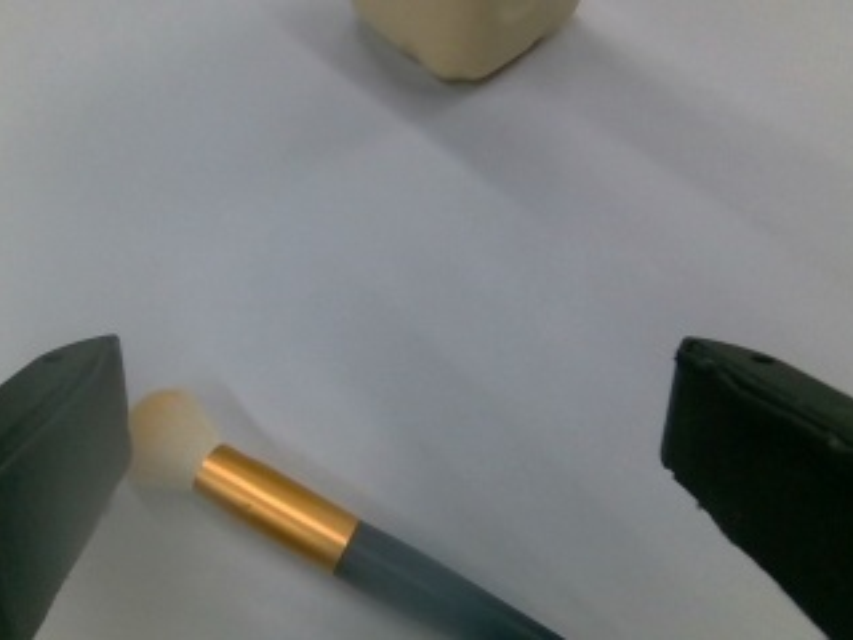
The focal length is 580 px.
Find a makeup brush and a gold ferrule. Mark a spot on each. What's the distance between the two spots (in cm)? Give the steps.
Makeup brush: at (185, 460), depth ≈ 16.3 cm
Gold ferrule: at (286, 513), depth ≈ 16.0 cm
Difference across the image ≈ 3.2 cm
Depth difference = 16.3 - 16.0 = 0.3 cm
Total distance = √(difference across the image² + depth difference²) = √(3.2² + 0.3²) = 3.2 cm
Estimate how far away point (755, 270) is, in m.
0.198
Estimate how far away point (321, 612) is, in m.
0.163
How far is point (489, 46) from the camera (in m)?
0.225
